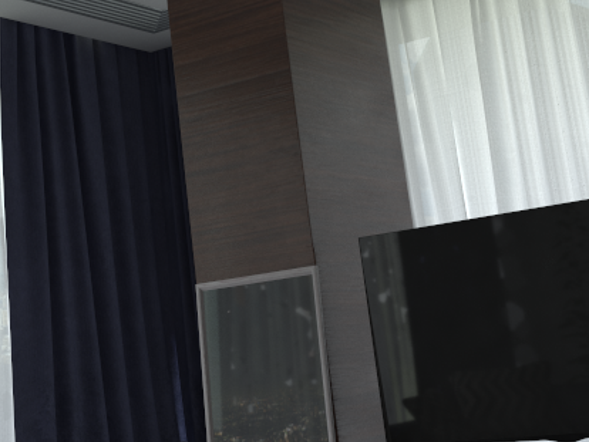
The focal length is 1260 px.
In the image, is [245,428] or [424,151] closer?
[245,428]

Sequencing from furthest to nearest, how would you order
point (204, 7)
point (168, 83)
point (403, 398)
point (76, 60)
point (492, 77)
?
point (168, 83) → point (76, 60) → point (492, 77) → point (204, 7) → point (403, 398)

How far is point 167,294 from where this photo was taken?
6371 mm

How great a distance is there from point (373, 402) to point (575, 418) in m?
0.76

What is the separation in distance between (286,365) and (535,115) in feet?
6.12

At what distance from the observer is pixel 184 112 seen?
4621mm

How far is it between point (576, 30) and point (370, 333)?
1.73 metres

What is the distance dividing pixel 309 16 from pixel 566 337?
1451mm

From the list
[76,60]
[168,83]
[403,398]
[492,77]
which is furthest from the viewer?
[168,83]

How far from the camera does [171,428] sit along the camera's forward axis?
244 inches

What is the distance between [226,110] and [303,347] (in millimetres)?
886

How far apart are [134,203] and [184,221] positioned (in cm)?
28

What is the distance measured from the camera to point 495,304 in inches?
163

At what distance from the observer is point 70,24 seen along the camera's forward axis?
19.0ft

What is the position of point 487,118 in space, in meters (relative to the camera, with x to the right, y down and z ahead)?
(0.84, -0.45, 5.56)

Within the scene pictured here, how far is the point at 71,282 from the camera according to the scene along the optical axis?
5.76m

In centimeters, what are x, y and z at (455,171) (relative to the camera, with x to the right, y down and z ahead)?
(71, -23, 569)

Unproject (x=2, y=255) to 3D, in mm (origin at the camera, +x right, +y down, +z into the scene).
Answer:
(-1258, 150, 5388)

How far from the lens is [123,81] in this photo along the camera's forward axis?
6.32 metres

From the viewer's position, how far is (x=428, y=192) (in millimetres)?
5787

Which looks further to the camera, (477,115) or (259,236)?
(477,115)

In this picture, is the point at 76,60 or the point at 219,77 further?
the point at 76,60

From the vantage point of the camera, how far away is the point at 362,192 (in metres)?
4.69
